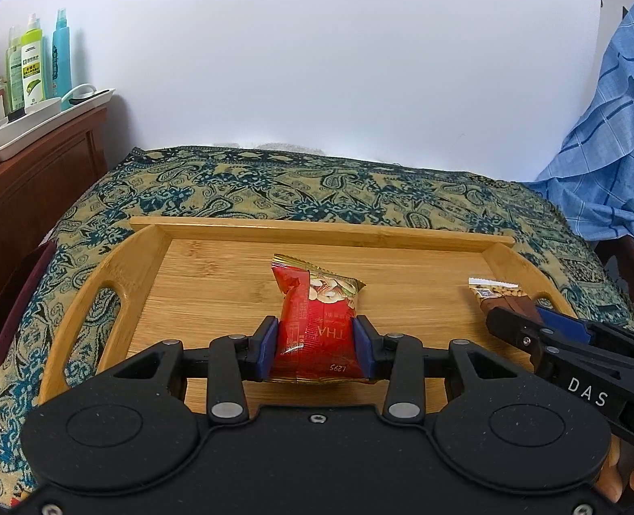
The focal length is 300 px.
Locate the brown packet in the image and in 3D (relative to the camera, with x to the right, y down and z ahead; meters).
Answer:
(500,296), at (0.131, 0.029, 0.186)

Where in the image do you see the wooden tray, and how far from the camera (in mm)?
(319, 232), 251 mm

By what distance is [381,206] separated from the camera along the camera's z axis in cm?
34.7

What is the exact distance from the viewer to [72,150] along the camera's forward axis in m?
0.324

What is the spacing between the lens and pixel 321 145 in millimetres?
525

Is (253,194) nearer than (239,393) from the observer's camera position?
No

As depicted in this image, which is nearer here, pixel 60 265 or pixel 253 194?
pixel 60 265

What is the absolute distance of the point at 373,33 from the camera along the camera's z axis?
393 mm

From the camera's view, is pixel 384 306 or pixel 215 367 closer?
pixel 215 367

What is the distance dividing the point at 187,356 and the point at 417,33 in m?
0.552

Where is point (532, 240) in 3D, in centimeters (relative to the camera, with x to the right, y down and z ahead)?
(29.6, -2.1, 33.8)

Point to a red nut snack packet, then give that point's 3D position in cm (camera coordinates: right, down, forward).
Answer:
[316,318], at (0.0, 3.0, 14.7)

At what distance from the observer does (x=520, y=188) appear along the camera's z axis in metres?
0.495

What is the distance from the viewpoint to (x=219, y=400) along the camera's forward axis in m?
0.064

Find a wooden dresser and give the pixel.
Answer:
(48, 165)

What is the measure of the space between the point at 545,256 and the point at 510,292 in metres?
0.192

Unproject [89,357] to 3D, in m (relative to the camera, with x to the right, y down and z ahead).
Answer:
(-0.159, 0.071, 0.159)

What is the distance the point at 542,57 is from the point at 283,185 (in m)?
0.600

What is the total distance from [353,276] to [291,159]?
0.913 feet

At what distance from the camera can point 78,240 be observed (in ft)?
0.834

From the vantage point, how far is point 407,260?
25.4 centimetres
